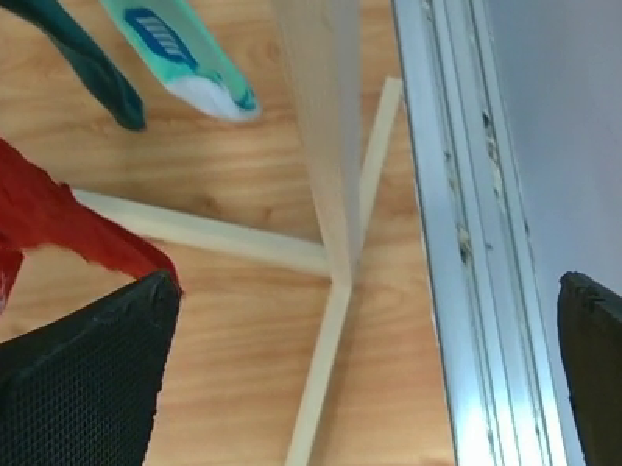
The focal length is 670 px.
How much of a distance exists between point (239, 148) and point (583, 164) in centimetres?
23.0

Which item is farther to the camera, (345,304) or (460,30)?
(460,30)

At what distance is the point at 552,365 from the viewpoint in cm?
44.5

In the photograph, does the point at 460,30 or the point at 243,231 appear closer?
the point at 243,231

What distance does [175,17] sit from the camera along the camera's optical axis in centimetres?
37.3

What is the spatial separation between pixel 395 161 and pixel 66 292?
231mm

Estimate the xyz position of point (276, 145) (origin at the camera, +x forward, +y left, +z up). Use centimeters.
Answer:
(46.9, 2.2, 6.1)

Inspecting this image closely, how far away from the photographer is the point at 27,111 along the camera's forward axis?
0.49 metres

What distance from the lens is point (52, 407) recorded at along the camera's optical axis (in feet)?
0.33

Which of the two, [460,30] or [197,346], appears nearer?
[197,346]

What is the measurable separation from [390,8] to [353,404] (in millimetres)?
287

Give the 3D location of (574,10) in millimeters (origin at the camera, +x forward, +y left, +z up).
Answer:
(356, -148, 125)

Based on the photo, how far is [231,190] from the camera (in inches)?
18.22

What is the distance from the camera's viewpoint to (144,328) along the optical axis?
5.32 inches

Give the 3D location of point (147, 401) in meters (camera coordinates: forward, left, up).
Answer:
(0.138, 0.031, -0.033)

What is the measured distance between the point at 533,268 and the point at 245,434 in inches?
8.97

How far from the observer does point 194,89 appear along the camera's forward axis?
0.42 metres

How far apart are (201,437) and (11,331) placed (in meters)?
0.14

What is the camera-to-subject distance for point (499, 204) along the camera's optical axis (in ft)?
1.59

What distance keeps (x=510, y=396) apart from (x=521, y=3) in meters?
0.27

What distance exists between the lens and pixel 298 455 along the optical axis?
0.41 m
